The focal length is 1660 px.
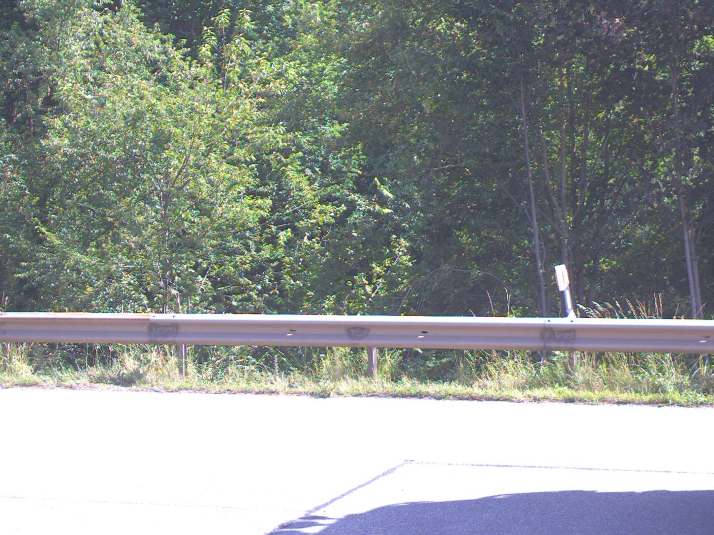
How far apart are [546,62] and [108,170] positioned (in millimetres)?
8232

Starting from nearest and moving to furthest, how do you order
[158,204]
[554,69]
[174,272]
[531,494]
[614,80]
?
[531,494] → [554,69] → [614,80] → [174,272] → [158,204]

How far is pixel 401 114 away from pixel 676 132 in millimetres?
3957

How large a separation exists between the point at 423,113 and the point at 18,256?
8.15m

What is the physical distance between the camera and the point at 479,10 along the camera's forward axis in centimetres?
1982

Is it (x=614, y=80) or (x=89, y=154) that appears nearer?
(x=614, y=80)

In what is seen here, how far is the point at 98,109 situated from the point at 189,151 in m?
1.88

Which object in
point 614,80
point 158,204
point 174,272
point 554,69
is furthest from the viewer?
point 158,204

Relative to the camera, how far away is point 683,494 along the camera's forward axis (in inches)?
391

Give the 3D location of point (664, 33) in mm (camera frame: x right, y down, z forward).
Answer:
(3606, -2724, 19526)

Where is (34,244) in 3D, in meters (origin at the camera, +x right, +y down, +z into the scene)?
(-4.71, -0.33, 24.25)

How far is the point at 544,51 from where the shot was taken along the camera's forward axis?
2001cm

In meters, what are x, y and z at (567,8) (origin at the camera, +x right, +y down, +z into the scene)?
(2.53, -3.10, 20.01)

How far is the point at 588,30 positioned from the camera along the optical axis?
1982 cm

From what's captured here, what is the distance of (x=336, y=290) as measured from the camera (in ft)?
81.8

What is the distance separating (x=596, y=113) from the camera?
69.6 feet

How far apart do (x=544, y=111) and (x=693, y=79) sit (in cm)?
311

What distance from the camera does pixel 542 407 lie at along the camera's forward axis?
48.7 feet

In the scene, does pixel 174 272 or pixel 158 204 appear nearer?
pixel 174 272

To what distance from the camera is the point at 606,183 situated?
71.9 feet

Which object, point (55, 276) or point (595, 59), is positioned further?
point (55, 276)

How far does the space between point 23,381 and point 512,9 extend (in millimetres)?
7251

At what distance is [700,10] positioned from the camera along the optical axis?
19.5 m
